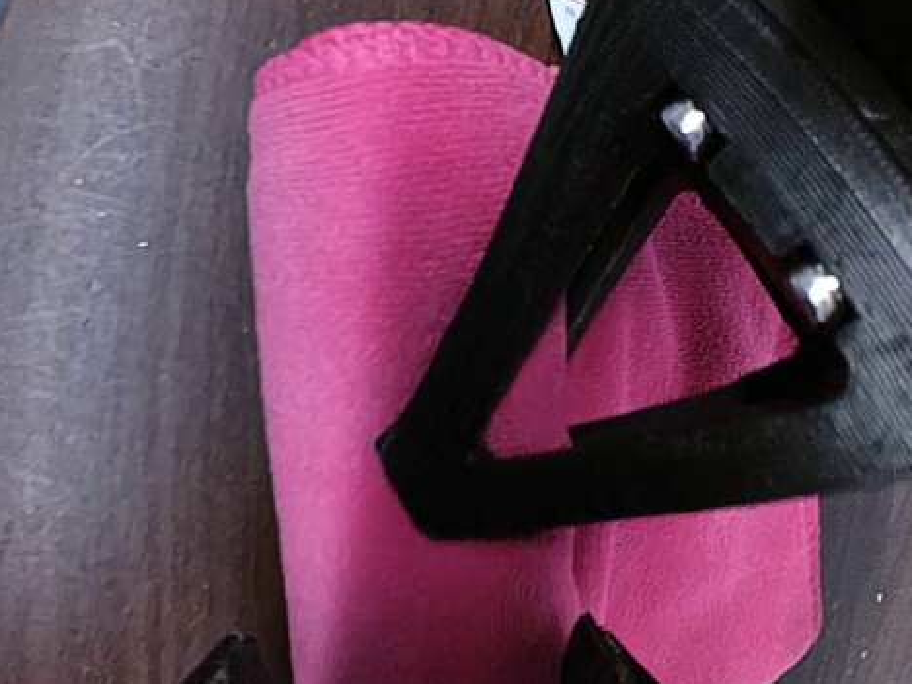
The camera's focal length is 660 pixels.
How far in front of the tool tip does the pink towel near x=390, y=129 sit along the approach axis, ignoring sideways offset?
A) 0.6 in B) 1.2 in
B
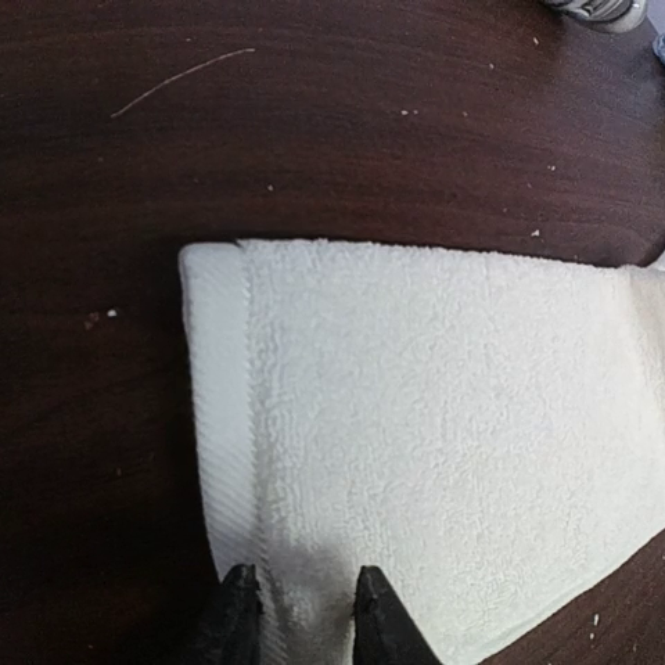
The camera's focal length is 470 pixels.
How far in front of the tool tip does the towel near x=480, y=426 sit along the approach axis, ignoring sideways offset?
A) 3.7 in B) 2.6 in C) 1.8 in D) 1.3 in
C
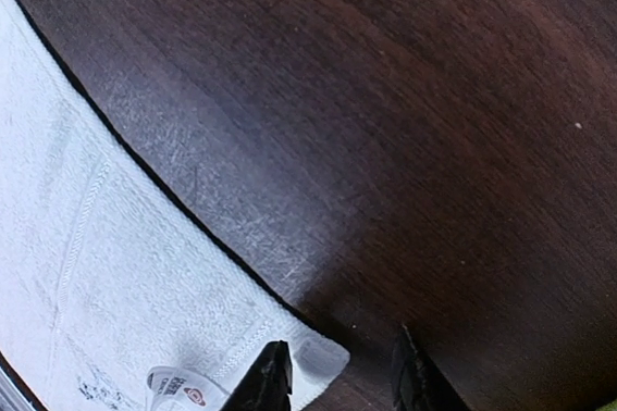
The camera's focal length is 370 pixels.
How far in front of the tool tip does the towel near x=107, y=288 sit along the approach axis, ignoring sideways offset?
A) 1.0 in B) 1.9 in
A
